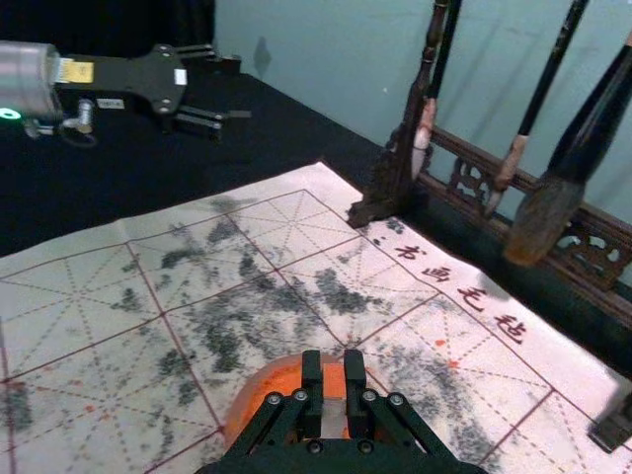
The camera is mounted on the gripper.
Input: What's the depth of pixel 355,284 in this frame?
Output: about 32.8 centimeters
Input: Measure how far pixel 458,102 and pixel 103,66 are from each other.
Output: about 35.6 centimeters
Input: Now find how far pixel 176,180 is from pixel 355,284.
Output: about 24.7 centimeters
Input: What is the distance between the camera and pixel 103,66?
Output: about 30.9 centimeters
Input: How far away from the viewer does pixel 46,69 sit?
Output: about 28.6 centimeters
